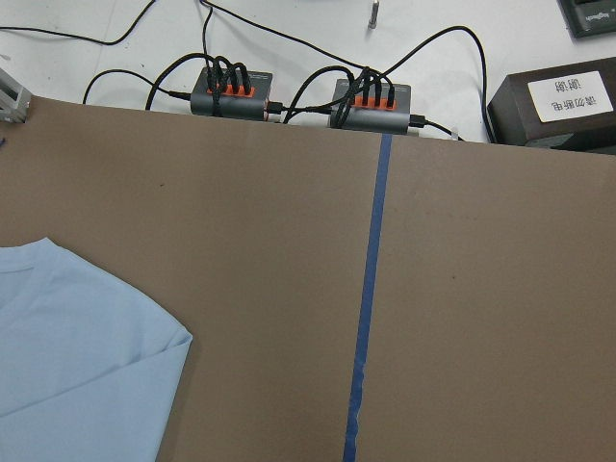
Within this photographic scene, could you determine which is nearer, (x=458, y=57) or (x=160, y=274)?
(x=160, y=274)

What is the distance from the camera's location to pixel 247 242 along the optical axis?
16.81 inches

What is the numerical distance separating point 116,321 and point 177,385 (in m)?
0.083

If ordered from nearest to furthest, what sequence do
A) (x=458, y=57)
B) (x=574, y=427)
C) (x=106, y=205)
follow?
(x=574, y=427), (x=106, y=205), (x=458, y=57)

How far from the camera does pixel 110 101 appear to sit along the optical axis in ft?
1.915

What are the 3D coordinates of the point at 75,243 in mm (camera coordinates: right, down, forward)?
(-229, 13, 436)

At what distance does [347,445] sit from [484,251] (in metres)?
0.211

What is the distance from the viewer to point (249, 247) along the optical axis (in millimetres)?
426

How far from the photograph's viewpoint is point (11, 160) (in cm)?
46.1

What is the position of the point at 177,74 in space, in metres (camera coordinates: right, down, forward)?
(-0.176, -0.207, 0.594)

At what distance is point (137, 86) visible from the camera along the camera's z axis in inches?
23.14

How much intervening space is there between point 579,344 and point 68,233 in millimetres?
486

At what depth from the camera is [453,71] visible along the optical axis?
573 millimetres

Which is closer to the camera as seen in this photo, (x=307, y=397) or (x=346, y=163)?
(x=307, y=397)

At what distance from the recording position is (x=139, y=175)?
45.0 centimetres

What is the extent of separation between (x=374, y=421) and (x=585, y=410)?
0.178m

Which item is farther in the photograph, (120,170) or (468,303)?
(120,170)

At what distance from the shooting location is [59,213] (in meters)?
0.445

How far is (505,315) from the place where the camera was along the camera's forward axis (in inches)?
15.66

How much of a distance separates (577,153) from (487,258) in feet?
0.460

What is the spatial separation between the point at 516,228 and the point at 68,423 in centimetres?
44.3

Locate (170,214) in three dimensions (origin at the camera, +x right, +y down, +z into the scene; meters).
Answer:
(-0.136, -0.015, 0.438)

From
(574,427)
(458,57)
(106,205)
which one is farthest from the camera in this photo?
(458,57)
